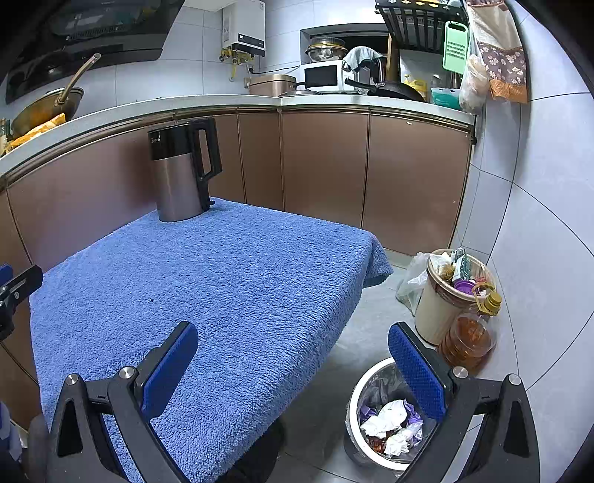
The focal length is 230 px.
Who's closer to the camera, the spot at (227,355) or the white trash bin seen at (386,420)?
The spot at (227,355)

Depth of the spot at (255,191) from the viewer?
Approximately 103.3 cm

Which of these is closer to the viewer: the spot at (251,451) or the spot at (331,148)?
The spot at (251,451)

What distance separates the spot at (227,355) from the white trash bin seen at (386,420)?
Approximately 43.6 cm

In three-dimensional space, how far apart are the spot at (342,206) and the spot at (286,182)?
Approximately 32.7 cm

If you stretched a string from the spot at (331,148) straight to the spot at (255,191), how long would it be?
Approximately 40.9 cm

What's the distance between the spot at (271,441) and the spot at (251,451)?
Approximately 6.2 cm

